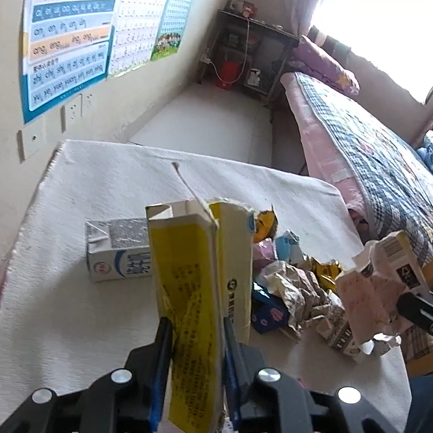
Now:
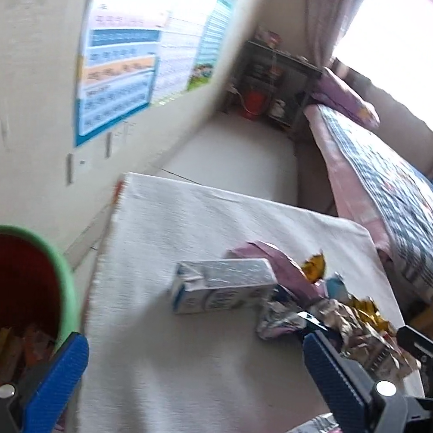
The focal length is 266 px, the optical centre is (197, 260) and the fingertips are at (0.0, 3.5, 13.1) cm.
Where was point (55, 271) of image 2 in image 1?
out of view
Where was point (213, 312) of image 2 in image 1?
[135, 279]
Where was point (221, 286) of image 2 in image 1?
[130, 247]
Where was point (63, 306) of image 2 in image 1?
out of view
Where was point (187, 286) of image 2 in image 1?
[90, 247]
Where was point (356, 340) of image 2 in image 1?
[311, 311]
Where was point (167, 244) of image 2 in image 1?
[93, 207]
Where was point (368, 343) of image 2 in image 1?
[327, 314]
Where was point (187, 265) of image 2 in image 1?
[95, 225]
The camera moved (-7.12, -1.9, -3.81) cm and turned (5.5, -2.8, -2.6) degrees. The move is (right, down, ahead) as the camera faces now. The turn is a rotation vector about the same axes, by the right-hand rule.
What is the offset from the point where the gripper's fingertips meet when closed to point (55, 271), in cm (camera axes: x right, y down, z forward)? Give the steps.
Match in image 1: out of view, so can't triangulate
Depth by eye ≈ 24.9 cm
Right of the camera ≈ -14.8 cm
Down from the camera ≈ 1.2 cm
Offset = (right, down, depth) - fingertips = (-14.8, 1.2, 24.9) - (0.0, 3.5, 13.1) = (-14.8, -2.3, 11.8) cm
If I closed now, would that point be between the fingertips? no
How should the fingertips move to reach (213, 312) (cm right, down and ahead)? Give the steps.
Match in image 1: (135, 279)
Lens distortion: small
Without the rotation = (135, 279) rotated by (-5.5, 2.8, 2.6) degrees = (147, 302)
Parallax in x = 147 - 213 = -66 px
Pixels from centre = 147 - 197 = -50 px
Depth = (focal length × move right - pixels from centre × move ahead) / parallax = (266 × (-7.12) - (-50) × (-3.81)) / (-66) = (-1893.92 - 190.5) / (-66) = -2084.42 / (-66) = 31.6 cm
Right of the camera ≈ 2.0 cm
Down from the camera ≈ 6.3 cm
Offset = (right, down, depth) - fingertips = (2.0, 6.3, 31.6) - (0.0, 3.5, 13.1) = (2.0, 2.8, 18.5) cm
If I closed now, would that point be between the fingertips? no
